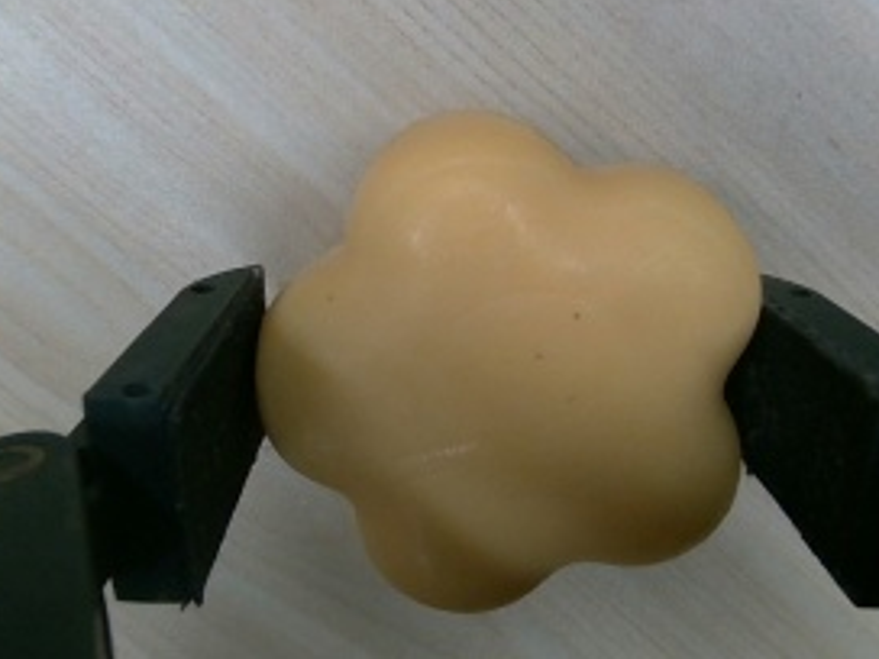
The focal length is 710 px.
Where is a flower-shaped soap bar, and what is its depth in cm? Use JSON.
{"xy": [502, 344], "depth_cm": 6.9}
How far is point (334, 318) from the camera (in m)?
0.07
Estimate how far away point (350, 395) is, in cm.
7.3
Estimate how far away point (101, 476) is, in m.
0.07
